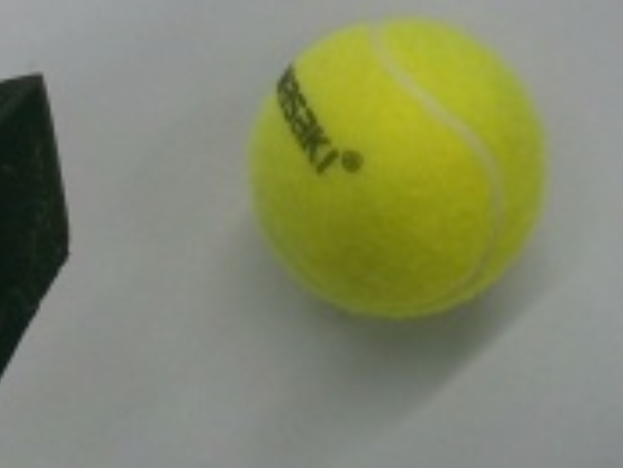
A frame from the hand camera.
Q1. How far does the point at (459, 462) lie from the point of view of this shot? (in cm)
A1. Roughly 18.5 cm.

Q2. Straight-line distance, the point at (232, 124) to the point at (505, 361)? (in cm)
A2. Roughly 9.7 cm.

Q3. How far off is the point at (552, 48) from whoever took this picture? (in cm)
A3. Roughly 22.4 cm.

